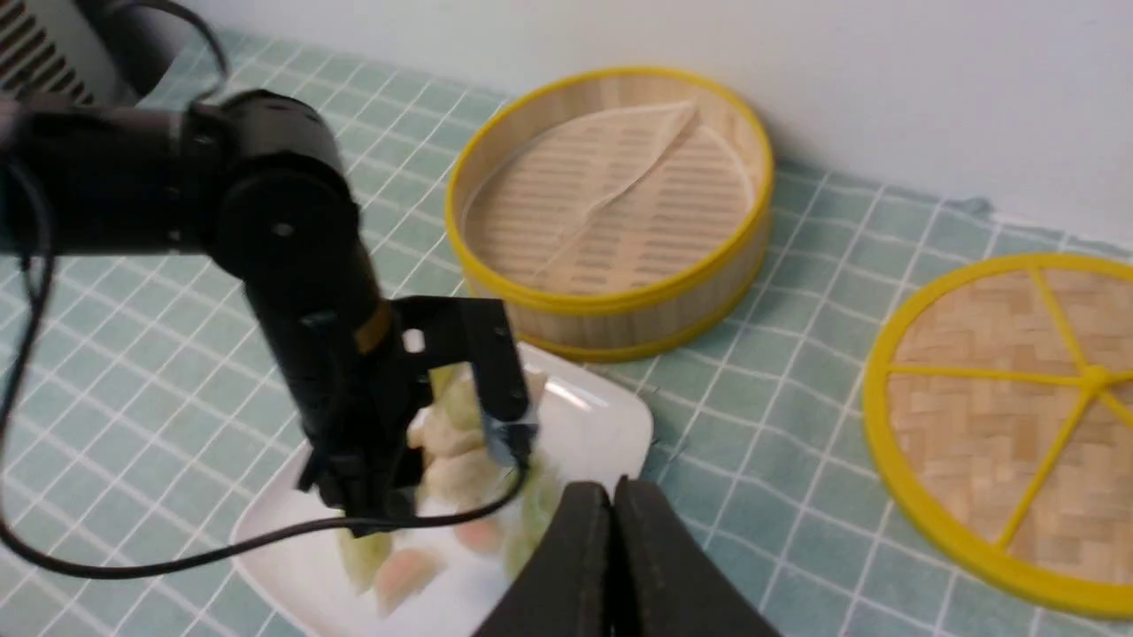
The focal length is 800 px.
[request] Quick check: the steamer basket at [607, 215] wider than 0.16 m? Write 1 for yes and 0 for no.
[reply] 1
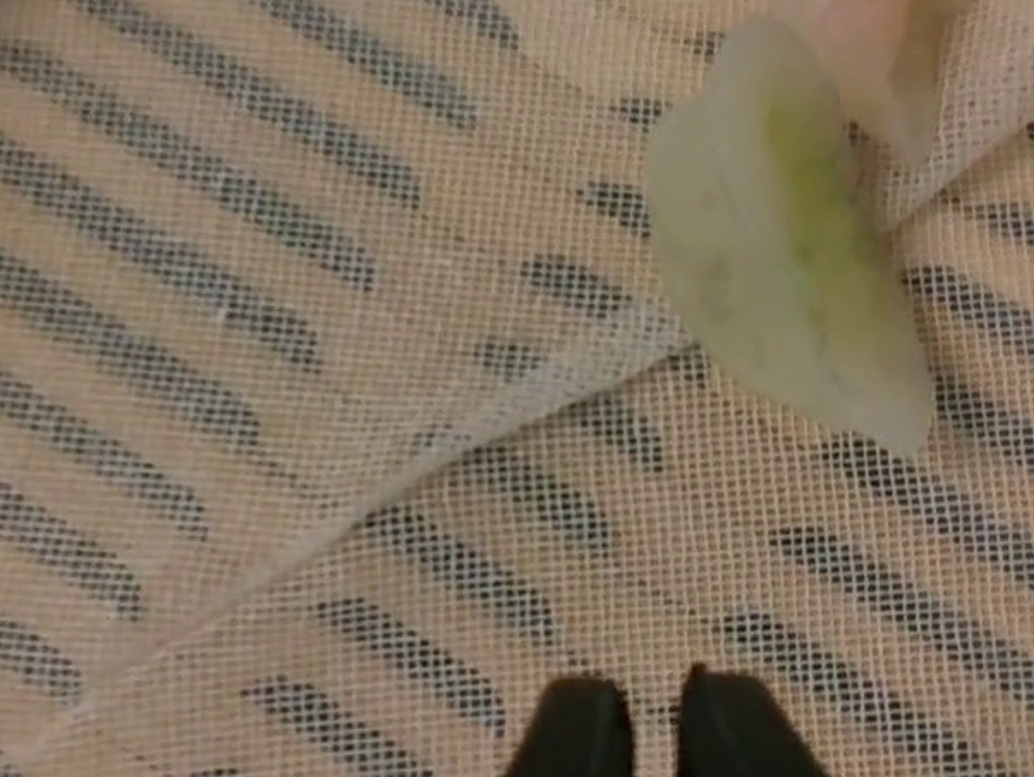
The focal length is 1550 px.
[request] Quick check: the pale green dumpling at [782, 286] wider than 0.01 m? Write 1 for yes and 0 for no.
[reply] 1
